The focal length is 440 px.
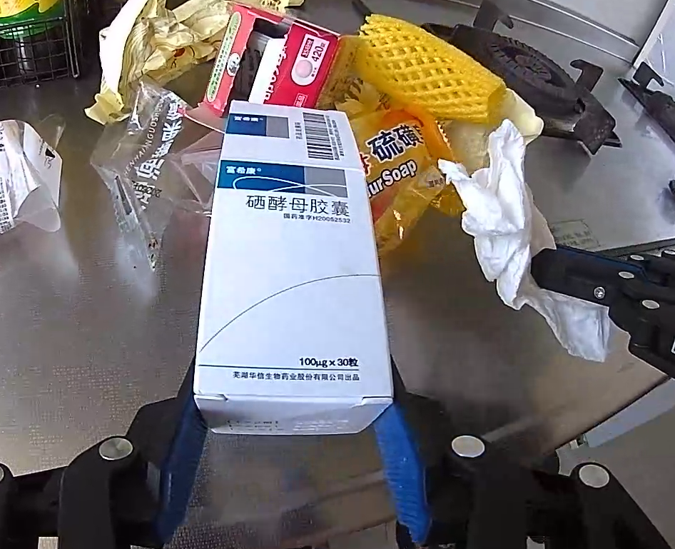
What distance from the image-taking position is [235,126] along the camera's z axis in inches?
5.31

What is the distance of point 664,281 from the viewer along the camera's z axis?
0.154m

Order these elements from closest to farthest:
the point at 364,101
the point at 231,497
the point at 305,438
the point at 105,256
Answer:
the point at 231,497, the point at 305,438, the point at 105,256, the point at 364,101

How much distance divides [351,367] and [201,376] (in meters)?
0.034

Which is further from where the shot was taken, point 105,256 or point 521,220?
point 105,256

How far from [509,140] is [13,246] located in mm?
233

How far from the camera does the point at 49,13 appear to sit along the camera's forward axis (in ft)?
0.699

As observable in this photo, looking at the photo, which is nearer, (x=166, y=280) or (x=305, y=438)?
(x=305, y=438)

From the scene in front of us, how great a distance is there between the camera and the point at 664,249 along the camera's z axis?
32.3 cm

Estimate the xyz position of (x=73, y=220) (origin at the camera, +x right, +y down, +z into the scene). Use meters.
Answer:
(-0.135, -0.027, 0.195)

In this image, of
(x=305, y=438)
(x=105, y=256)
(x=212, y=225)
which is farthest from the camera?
(x=105, y=256)

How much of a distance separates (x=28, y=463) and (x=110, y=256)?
0.105 meters

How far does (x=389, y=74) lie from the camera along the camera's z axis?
23.1cm

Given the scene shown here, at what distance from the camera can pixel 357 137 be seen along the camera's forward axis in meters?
0.213

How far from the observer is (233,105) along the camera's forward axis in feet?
0.468

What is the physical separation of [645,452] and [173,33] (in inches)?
65.36

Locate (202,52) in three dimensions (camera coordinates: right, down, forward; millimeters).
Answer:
(-81, -137, 237)

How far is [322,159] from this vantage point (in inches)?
5.25

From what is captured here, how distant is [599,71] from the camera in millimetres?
427

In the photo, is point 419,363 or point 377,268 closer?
point 377,268

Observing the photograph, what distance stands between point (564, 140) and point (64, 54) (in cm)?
43.0

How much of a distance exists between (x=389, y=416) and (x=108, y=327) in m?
0.134

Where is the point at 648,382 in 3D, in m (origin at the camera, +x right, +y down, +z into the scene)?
(0.210, 0.073, 0.233)
